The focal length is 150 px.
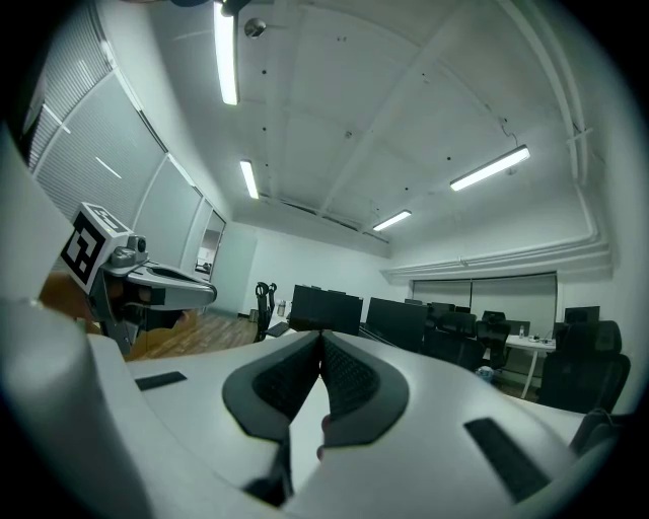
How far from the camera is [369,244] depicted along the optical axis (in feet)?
16.119

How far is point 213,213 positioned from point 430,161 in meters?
4.513

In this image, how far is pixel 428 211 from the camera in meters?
3.078

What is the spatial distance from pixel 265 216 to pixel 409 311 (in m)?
4.328

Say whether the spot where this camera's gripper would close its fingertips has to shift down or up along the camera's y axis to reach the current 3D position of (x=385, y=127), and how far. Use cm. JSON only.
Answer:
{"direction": "up", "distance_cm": 193.2}

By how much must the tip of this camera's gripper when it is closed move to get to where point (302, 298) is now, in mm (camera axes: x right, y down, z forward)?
(-168, 269, 1059)

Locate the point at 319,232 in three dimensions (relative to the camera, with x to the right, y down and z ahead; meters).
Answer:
(-0.153, -0.753, 4.546)

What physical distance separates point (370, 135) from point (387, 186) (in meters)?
1.287

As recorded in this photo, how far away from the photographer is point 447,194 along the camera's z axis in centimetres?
238.2

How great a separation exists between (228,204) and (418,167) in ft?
14.600

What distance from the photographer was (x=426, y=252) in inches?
139.01

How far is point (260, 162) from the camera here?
3.025m

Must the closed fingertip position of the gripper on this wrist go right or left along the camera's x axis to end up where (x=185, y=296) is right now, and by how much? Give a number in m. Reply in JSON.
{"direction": "left", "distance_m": 0.138}

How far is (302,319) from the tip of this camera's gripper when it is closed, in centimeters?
111.0

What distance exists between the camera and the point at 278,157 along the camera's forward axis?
9.081ft

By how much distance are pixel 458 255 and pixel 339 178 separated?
3.012 metres

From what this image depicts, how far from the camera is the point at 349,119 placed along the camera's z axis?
5.772 feet

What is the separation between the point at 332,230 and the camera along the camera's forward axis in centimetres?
466.9

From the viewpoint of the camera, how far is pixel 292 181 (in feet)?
11.658

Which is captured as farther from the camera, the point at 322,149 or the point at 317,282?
the point at 317,282

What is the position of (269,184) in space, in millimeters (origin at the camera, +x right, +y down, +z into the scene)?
(-1511, -1971, 3773)

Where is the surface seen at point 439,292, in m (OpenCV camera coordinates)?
(2.848, 0.869, 3.225)

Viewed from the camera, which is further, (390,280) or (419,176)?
(390,280)

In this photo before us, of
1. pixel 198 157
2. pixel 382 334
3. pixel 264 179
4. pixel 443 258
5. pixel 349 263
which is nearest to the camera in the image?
pixel 382 334

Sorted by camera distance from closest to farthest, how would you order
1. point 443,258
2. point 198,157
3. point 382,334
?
point 382,334 < point 198,157 < point 443,258

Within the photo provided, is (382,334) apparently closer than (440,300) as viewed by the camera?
Yes

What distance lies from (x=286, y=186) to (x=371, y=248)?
127.10 inches
